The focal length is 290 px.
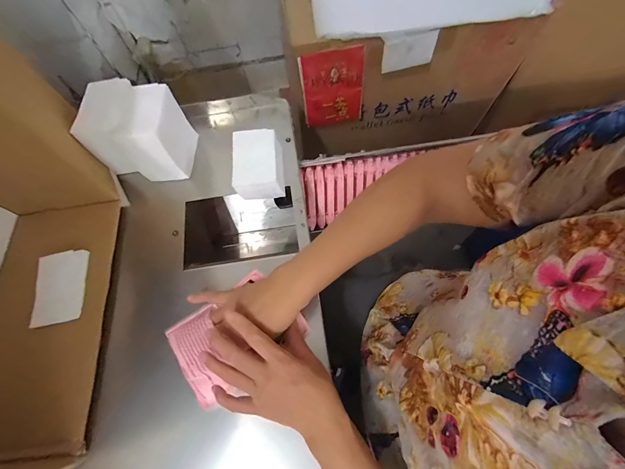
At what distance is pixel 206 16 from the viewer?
791mm

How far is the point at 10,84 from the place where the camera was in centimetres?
35.2

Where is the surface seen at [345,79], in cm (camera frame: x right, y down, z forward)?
(6.6, -31.1, 58.0)

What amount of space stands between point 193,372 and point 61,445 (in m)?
0.171

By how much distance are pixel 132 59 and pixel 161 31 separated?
12.1 cm

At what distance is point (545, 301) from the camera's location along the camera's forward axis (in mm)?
185

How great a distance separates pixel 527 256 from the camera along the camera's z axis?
217mm

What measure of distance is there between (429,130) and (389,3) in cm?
31.4

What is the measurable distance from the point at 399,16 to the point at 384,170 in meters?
0.460

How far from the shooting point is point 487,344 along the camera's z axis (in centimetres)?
21.4

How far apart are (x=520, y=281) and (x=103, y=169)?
575 mm

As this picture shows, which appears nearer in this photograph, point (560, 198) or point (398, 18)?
point (560, 198)

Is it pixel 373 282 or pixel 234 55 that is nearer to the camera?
pixel 373 282

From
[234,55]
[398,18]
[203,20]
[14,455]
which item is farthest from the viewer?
[234,55]

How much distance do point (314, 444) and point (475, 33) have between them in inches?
27.47

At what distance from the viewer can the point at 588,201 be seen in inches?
7.56

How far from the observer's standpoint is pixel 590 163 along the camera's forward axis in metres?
0.189

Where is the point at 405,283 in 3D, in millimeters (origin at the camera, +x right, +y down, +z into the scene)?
(157, 83, 490)

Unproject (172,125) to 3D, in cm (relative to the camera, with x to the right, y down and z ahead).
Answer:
(-22.0, -17.2, 45.5)

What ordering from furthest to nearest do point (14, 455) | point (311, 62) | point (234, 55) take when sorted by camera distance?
point (234, 55) > point (311, 62) > point (14, 455)

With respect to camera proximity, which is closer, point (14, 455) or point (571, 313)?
point (571, 313)

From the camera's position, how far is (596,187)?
0.606ft

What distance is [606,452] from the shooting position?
133 mm
